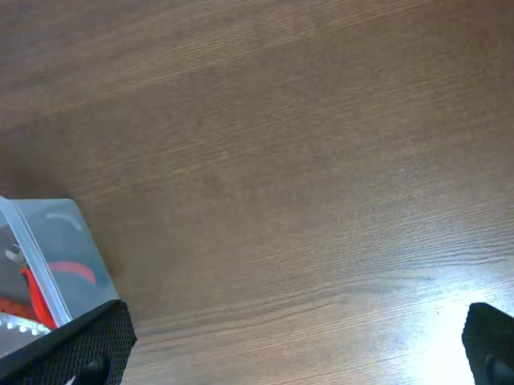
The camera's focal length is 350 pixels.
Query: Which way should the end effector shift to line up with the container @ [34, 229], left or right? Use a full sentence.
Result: Aligning the TCP with the container @ [34, 229] requires a shift to the left.
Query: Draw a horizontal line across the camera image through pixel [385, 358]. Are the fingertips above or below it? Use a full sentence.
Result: The fingertips appear above pixel [385, 358] in the camera image.
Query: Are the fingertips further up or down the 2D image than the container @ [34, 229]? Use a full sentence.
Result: In the 2D image, the fingertips appear further down.
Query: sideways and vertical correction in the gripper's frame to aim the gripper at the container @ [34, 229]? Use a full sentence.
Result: To line the gripper up with the container @ [34, 229] in its own frame, it should move 21.4 centimeters left and 7.4 centimeters down.
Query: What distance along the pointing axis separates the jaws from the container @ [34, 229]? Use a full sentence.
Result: The container @ [34, 229] lies ahead of the gripper tips, along the gripper axis, by 17.0 centimeters.
